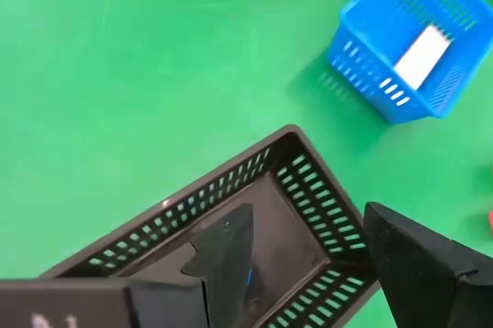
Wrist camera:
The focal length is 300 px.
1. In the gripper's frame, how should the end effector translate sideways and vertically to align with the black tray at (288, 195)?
0.2 in to the left; 1.7 in down
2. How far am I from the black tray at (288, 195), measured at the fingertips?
4.7 in
